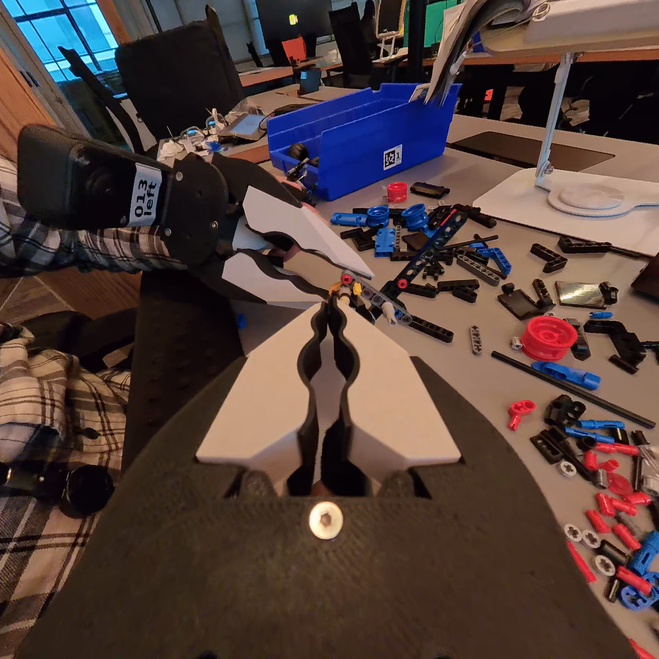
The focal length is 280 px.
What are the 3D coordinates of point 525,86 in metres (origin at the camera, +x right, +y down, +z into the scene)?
(1.229, -1.518, 1.729)

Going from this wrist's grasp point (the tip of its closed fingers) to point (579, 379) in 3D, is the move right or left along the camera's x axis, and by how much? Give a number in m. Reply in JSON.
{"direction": "right", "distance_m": 0.177}

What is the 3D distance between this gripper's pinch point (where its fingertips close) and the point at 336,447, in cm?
10.1

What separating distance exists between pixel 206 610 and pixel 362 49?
2921 mm

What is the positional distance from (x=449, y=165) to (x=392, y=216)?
20.7 cm

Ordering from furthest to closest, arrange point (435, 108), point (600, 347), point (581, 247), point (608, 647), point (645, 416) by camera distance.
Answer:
point (435, 108) → point (581, 247) → point (600, 347) → point (645, 416) → point (608, 647)

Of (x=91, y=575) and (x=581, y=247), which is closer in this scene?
(x=91, y=575)

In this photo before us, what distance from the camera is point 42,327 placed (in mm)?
470

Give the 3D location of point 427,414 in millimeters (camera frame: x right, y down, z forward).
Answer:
(26, 23, 75)

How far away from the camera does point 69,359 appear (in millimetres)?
266

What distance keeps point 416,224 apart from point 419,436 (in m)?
0.345

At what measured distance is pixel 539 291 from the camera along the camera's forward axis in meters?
0.257

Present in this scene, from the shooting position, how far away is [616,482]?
153 millimetres

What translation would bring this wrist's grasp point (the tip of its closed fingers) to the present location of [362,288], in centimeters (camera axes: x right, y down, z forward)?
(2.0, -1.0, 2.0)

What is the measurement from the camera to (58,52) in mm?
4269

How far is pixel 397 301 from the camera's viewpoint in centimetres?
18.6

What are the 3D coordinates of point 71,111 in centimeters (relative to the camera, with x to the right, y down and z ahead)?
(-396.6, -336.3, 425.6)

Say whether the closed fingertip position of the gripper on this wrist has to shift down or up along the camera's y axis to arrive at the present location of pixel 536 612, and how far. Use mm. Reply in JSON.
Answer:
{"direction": "down", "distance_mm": 56}

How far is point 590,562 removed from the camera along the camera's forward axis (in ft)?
0.448

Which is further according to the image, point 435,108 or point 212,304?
point 435,108

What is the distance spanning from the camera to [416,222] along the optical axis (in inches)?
14.15

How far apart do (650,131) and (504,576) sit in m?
2.348

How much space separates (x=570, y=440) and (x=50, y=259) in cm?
52.6

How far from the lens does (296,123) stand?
550 mm

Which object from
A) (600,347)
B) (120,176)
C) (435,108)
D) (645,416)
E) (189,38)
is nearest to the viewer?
(120,176)

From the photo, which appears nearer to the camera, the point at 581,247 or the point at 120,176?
the point at 120,176

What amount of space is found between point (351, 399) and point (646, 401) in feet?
0.753
